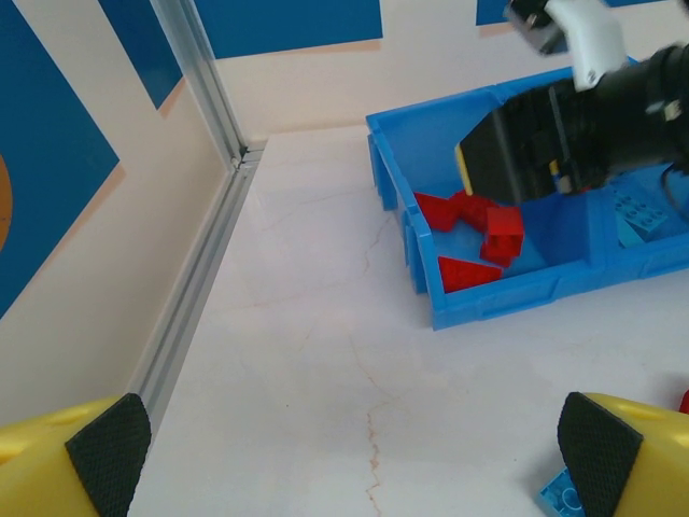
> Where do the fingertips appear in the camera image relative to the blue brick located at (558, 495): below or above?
above
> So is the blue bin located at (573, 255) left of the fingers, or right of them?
right
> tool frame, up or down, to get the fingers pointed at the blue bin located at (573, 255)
down
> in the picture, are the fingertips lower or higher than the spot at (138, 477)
higher
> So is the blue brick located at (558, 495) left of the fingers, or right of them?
right
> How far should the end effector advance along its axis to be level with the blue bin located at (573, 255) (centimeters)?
27.6 cm
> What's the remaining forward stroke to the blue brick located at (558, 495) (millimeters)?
116 mm
